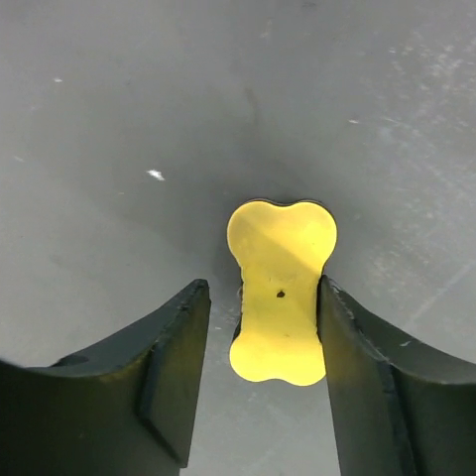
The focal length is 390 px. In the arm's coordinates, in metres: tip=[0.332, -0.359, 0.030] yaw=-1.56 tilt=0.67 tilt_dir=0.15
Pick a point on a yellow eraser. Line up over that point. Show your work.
Yellow eraser: pixel (280, 243)
Spot straight below the gripper: (262, 288)
Gap right in the picture: about 0.008 m
Gap up in the picture: about 0.021 m
Picture right, in the arm's axes = (cos(yaw), sin(yaw)) = (cos(-1.56), sin(-1.56)) = (0.011, -1.000)
Picture up, in the arm's axes = (-sin(yaw), cos(yaw)) = (1.000, 0.011)
Move = gap right * picture right + gap up * picture up = 0.008 * (0.011, -1.000) + 0.021 * (1.000, 0.011) = (0.021, -0.008) m
New position = tip + move = (0.332, -0.359) + (0.021, -0.008) = (0.353, -0.367) m
Distance to move = sqrt(0.021^2 + (-0.008)^2) = 0.022 m
Lined up already (within 0.02 m)? 0.022 >= 0.02, so no
